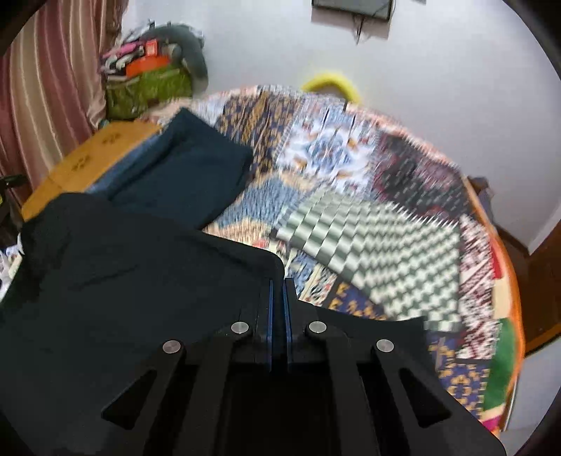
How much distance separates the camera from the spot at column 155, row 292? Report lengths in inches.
about 6.5 in
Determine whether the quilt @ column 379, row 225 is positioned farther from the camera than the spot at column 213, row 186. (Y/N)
N
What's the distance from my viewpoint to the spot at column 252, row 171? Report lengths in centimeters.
about 40.4 cm
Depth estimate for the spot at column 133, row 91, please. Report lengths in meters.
about 0.941 m
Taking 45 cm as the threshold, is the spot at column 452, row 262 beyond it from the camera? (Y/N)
N
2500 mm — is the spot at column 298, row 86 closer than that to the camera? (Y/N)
Y
